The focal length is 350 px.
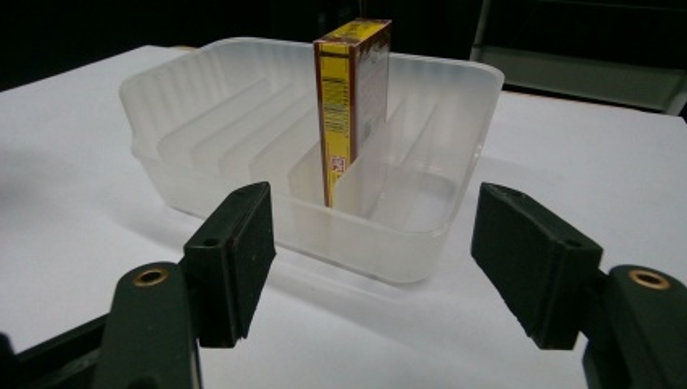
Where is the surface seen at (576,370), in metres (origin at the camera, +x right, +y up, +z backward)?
(0.113, -0.085, -0.169)

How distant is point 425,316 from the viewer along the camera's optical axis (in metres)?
0.19

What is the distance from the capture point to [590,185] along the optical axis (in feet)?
0.93

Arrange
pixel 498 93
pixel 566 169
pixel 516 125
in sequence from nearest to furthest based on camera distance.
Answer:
1. pixel 498 93
2. pixel 566 169
3. pixel 516 125

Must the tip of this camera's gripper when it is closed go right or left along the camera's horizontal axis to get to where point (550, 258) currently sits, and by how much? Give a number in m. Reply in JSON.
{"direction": "right", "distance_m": 0.033}

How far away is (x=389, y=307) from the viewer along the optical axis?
0.20 meters

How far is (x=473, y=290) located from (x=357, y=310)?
2.75 inches

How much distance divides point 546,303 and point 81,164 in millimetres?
384

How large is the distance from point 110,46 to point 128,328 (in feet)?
4.92

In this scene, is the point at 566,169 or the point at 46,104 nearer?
the point at 566,169

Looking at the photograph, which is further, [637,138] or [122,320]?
[637,138]

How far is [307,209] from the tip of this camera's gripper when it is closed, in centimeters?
8.6

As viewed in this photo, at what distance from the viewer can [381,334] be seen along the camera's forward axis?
0.611 ft

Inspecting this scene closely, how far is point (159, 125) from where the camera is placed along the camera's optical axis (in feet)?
0.86

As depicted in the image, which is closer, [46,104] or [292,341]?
[292,341]

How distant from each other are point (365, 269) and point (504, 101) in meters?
0.31

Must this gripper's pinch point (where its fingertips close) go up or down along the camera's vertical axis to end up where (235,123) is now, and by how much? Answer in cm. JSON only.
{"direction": "up", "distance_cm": 5.7}

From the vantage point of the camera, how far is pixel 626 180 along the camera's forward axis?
0.945ft

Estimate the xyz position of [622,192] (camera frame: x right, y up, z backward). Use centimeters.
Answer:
(22.1, 0.2, -27.6)

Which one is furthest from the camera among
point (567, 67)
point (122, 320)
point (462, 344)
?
point (567, 67)

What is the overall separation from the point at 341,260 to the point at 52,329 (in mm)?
164

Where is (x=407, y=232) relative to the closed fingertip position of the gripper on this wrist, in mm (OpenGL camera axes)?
(23, -12, -62)

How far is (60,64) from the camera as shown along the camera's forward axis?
43.37 inches

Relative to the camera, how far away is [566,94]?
1.54 m

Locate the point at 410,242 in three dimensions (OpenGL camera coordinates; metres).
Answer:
(0.034, -0.024, -0.176)

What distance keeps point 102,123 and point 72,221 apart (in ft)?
0.57

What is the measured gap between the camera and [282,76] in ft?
1.02
